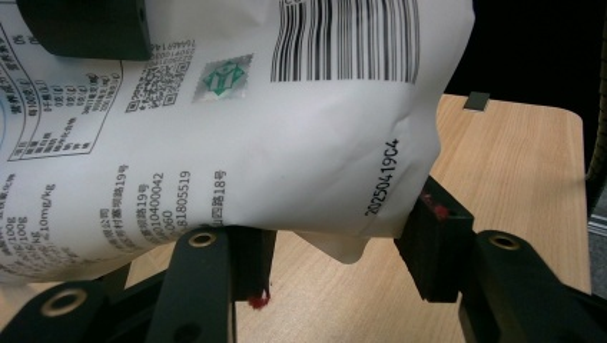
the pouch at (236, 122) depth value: 0.065 m
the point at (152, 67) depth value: 0.072 m
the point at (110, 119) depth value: 0.070 m
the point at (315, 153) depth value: 0.060 m
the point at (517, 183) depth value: 0.237 m
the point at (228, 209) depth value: 0.063 m
